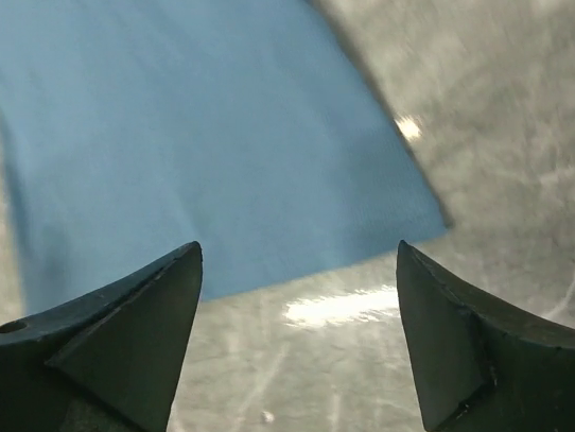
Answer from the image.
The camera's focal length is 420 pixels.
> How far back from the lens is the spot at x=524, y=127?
about 16.1 centimetres
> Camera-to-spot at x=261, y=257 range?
about 24.7 centimetres
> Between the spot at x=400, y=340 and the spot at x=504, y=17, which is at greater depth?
the spot at x=400, y=340
